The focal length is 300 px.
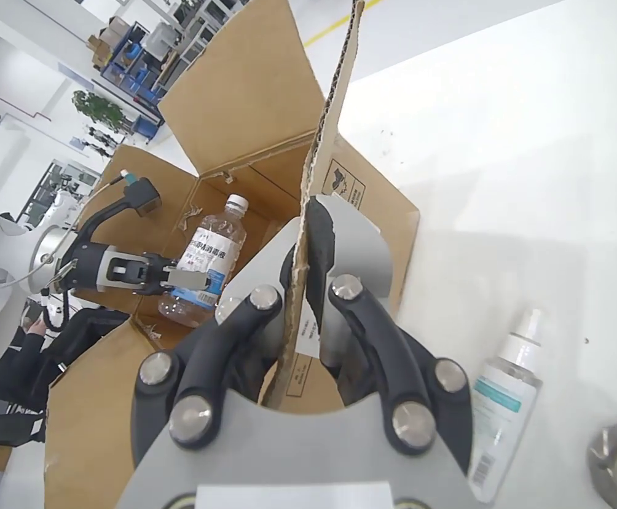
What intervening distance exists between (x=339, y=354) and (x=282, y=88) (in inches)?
9.55

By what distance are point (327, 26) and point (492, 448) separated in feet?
9.320

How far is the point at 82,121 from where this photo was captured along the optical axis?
560.0cm

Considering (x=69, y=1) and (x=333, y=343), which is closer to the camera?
(x=333, y=343)

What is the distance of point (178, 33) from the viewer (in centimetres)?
453.0

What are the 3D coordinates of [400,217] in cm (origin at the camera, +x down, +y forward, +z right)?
(-3.6, 29.3, 9.1)

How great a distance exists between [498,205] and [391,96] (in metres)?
0.267

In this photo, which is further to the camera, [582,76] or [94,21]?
[94,21]

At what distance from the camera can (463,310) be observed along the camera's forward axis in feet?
0.896

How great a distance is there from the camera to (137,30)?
15.181 feet

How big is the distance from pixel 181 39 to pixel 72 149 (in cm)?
340.4

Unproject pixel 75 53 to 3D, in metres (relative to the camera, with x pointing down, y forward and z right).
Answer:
(-3.309, 4.360, -3.904)

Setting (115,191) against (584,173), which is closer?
(584,173)

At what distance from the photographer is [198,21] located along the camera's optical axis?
4181 mm

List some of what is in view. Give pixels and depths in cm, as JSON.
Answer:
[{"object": "small white spray bottle", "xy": [504, 392], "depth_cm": 20.8}]

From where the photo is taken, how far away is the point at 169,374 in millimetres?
73

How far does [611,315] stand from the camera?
7.80 inches

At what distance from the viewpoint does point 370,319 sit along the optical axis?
0.259 ft
